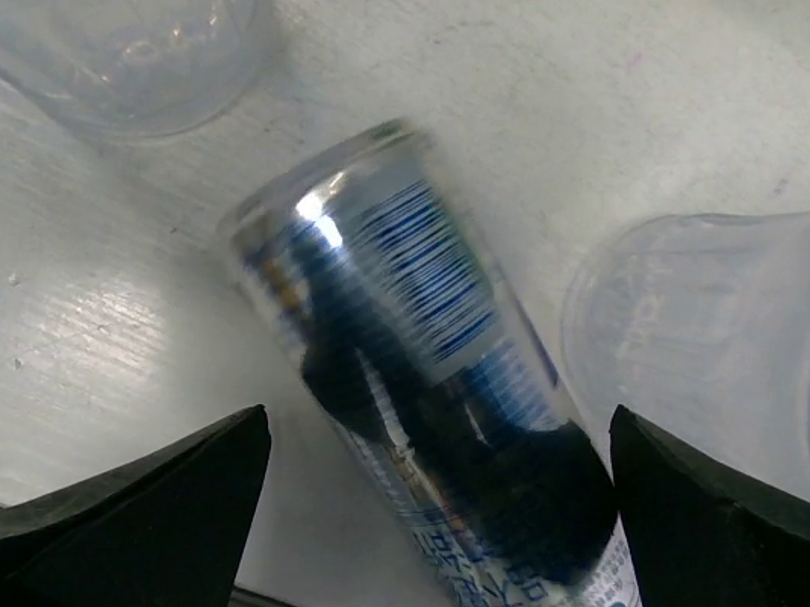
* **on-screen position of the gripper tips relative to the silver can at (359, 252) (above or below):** Below
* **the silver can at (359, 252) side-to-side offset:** Left: 0.5 inches
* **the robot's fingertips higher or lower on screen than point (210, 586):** Higher
